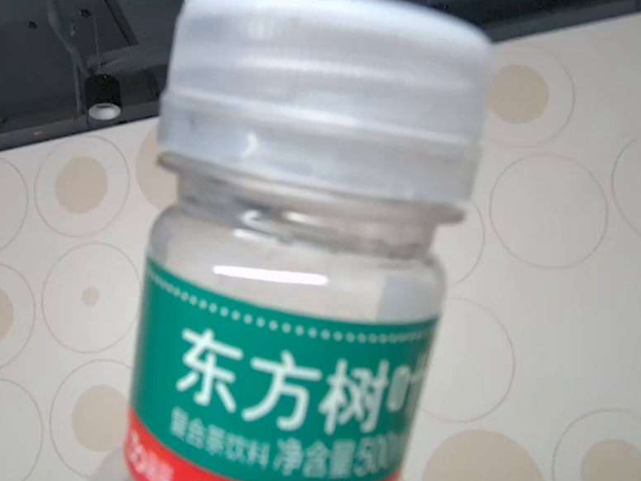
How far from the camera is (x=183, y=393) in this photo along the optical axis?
68mm

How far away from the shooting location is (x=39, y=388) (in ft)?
1.685

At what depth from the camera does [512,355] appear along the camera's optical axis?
530 millimetres

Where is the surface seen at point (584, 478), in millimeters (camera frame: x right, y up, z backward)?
(221, -192, -508)

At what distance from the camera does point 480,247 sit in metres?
0.551

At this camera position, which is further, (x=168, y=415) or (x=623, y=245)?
(x=623, y=245)

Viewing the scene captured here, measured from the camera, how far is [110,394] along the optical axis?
51.4 cm

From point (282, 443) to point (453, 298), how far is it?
48.9cm

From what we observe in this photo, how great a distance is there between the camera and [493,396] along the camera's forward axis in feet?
1.710

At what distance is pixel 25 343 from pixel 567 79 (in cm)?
59.0

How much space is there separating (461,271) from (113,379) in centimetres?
34.6

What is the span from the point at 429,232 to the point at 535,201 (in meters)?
0.519

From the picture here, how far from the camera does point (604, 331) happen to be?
53.6 cm

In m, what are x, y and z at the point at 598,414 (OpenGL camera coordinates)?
(0.236, -0.143, -0.520)

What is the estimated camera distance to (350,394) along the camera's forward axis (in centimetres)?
6.9

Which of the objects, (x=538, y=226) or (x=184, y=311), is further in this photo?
(x=538, y=226)

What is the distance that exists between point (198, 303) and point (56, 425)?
0.527m

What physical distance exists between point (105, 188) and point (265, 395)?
0.543 meters

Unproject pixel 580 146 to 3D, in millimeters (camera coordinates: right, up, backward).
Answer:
(241, 82, -574)

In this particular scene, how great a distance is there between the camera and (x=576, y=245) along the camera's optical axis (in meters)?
0.552
